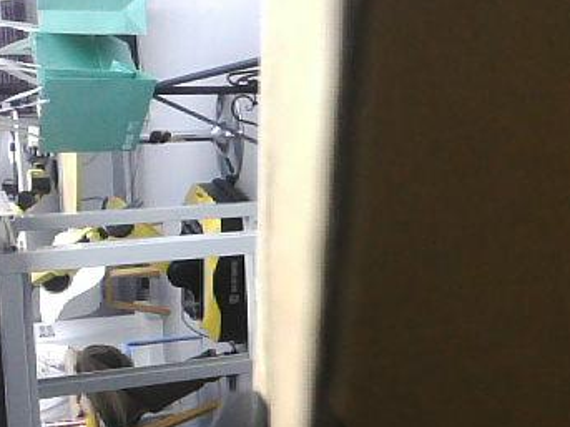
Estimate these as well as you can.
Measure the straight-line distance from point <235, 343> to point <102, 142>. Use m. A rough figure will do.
1.3 meters
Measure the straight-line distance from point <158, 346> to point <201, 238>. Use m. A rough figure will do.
3.4 meters
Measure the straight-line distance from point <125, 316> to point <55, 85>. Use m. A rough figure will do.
3.3 meters
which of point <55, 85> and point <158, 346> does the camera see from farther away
Point <158, 346>
